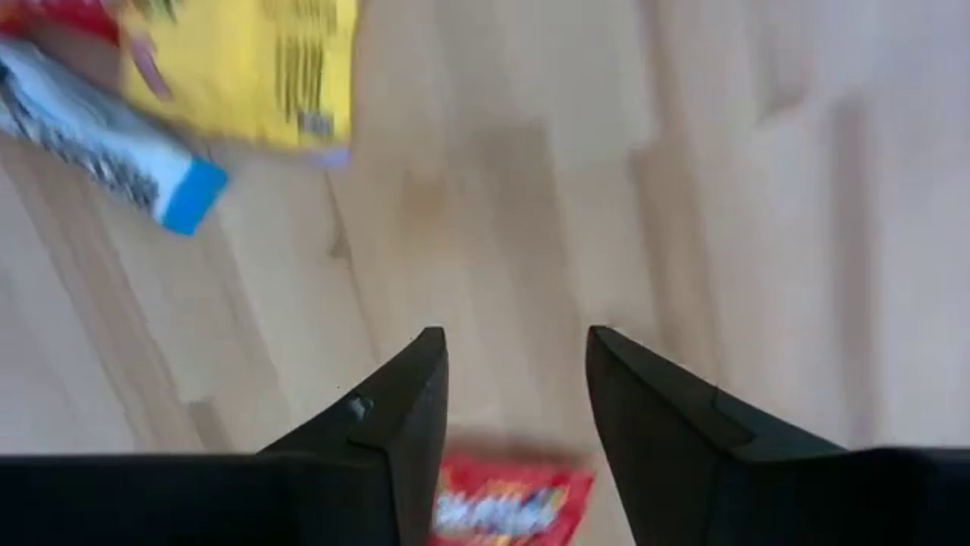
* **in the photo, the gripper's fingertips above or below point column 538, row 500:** above
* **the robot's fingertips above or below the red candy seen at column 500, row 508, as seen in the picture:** above
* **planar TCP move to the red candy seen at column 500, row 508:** left: 0.2cm; down: 12.1cm
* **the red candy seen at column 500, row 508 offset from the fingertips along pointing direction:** 7.2cm
